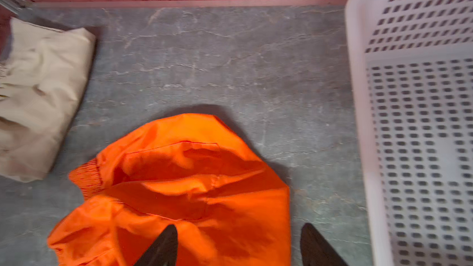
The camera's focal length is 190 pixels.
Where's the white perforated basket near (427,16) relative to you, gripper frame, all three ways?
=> Travel 23.0 centimetres to the right, 9.8 centimetres up and 19.0 centimetres forward.
